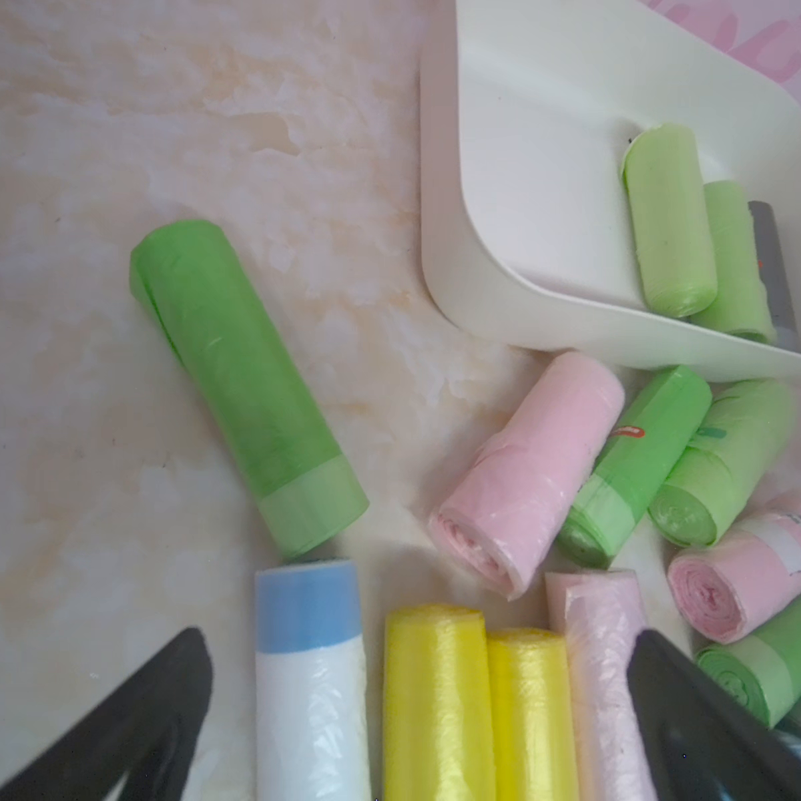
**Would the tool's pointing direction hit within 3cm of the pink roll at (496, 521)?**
No.

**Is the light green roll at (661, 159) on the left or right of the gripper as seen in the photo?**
Right.

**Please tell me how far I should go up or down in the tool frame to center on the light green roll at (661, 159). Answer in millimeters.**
Up: 86mm.

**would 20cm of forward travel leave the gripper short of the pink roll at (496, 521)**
No.

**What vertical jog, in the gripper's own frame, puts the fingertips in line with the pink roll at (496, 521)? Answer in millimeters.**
Down: 58mm.

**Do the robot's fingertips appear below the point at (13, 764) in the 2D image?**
No.

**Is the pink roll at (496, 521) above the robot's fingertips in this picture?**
Yes.

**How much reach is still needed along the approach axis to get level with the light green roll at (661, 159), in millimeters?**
342mm.

